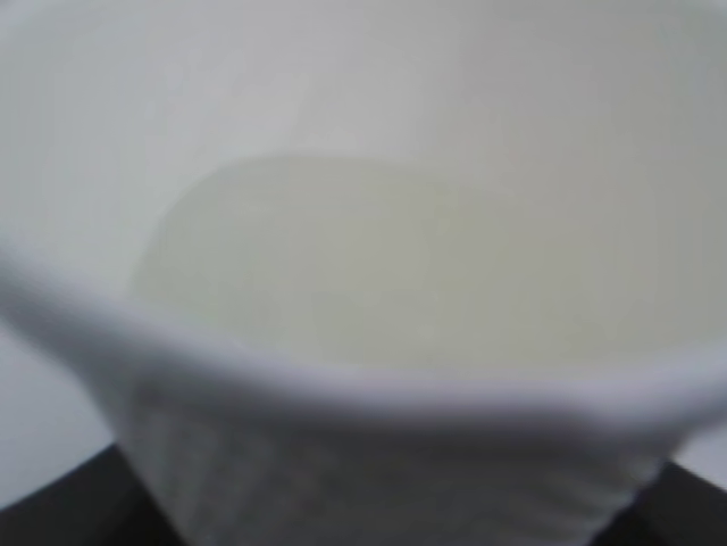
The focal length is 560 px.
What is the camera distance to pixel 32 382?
223mm

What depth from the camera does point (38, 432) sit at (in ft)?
0.675

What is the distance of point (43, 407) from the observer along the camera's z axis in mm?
215

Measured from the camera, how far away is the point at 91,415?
216 mm

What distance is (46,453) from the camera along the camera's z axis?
200 millimetres

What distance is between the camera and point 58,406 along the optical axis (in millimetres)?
216

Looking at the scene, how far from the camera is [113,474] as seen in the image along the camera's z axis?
0.071 meters

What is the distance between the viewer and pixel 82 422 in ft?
0.698

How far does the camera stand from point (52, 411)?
0.214 metres
